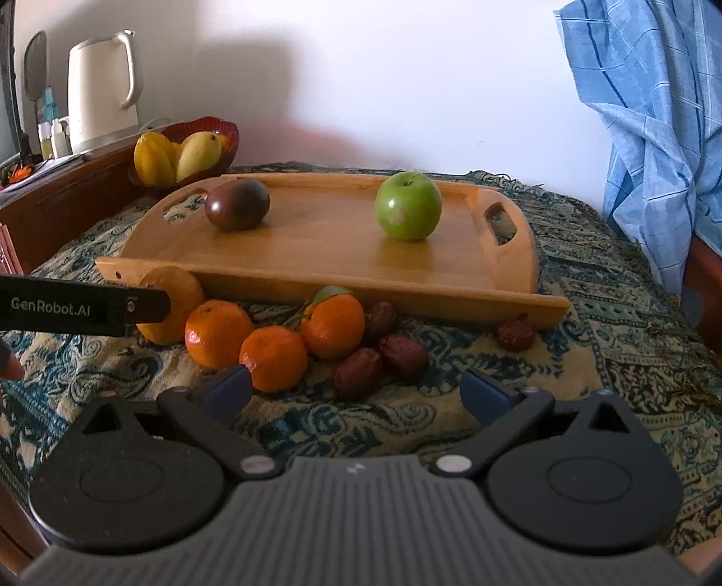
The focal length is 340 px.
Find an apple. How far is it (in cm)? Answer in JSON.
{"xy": [407, 200], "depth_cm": 26.5}
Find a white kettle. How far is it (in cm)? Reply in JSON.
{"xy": [121, 82], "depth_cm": 44.8}
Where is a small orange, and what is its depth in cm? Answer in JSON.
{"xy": [274, 354], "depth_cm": 16.6}
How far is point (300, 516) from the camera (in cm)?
4.3
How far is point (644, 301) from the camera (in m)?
0.24
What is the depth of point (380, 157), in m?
0.68
